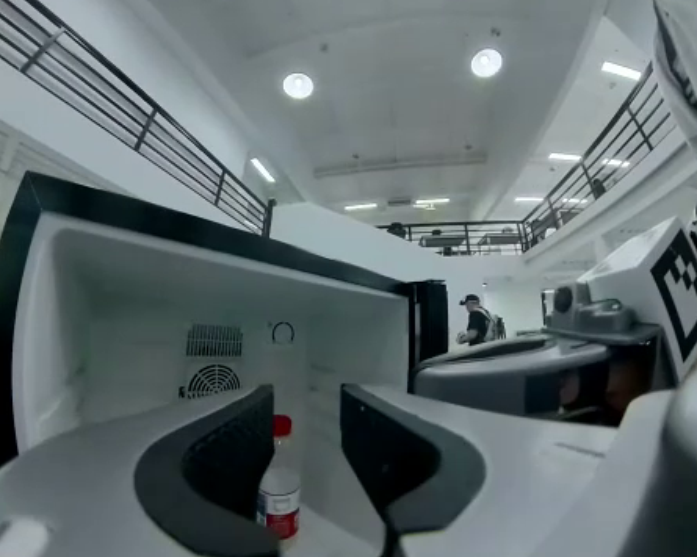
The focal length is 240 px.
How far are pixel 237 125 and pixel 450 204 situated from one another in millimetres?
7862

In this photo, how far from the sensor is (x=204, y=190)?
11.925ft

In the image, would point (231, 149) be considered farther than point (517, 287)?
No

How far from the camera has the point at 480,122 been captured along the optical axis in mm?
5087

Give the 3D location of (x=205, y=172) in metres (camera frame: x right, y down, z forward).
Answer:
(-2.573, -1.961, 3.624)

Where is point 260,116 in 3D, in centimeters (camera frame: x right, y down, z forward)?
(-202.9, -395.5, 477.0)

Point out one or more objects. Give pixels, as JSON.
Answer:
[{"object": "bottle", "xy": [278, 488]}, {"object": "fridge", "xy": [130, 298]}]

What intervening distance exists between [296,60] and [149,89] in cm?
293.5

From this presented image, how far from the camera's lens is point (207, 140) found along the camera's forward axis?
11.987 ft

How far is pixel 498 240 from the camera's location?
6.137 metres

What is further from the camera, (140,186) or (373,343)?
(140,186)

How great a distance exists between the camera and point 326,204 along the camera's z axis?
28.654 feet

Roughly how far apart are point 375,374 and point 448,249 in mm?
7065

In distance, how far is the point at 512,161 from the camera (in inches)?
242.06

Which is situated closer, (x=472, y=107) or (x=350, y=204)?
(x=472, y=107)

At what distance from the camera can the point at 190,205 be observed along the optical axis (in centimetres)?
304.6

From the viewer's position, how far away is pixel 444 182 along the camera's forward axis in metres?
7.500

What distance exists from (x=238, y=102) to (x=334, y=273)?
20.019 feet
